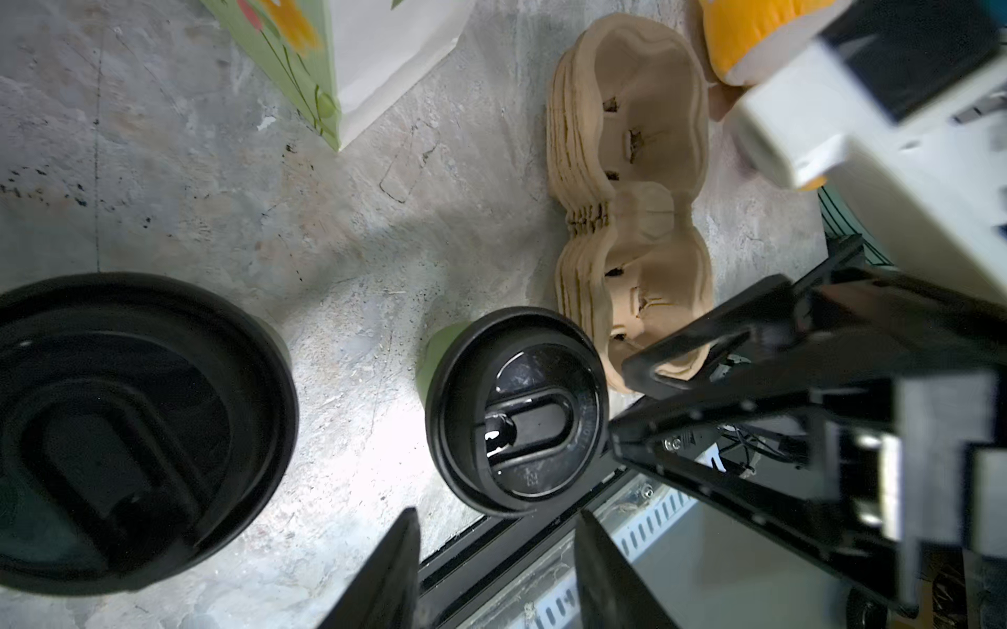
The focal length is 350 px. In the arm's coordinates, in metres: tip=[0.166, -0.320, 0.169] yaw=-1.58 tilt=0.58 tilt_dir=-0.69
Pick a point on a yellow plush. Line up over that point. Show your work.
Yellow plush: pixel (757, 31)
Spot straight below the gripper: (446, 460)
Error right in the picture ≈ 0.274 m
Error up in the picture ≈ 0.268 m
Picture right, in the arm's axes = (cos(yaw), sin(yaw)) = (cos(-1.58), sin(-1.58)) = (-0.009, -1.000)
Picture up, in the arm's axes = (-sin(yaw), cos(yaw)) = (1.000, -0.009)
Move = error right × picture right + error up × picture up = 0.274 × (-0.009, -1.000) + 0.268 × (1.000, -0.009) = (0.266, -0.276) m
New position = tip + move = (0.166, -0.320) + (0.266, -0.276) = (0.432, -0.596) m
Length of the move = √(0.266² + (-0.276)²) = 0.383 m
Lined up to begin with (within 0.02 m)? 0.383 ≥ 0.02, so no
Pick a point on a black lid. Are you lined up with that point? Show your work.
Black lid: pixel (148, 398)
Spot straight below the gripper: (446, 460)
Error right in the picture ≈ -0.085 m
Error up in the picture ≈ 0.032 m
Picture right, in the arm's axes = (cos(yaw), sin(yaw)) = (cos(-1.58), sin(-1.58)) = (-0.009, -1.000)
Picture up, in the arm's axes = (-sin(yaw), cos(yaw)) = (1.000, -0.009)
Move = error right × picture right + error up × picture up = -0.085 × (-0.009, -1.000) + 0.032 × (1.000, -0.009) = (0.033, 0.085) m
New position = tip + move = (0.166, -0.320) + (0.033, 0.085) = (0.199, -0.235) m
Length of the move = √(0.033² + 0.085²) = 0.091 m
Lined up (within 0.02 m)? 0.091 ≥ 0.02, so no
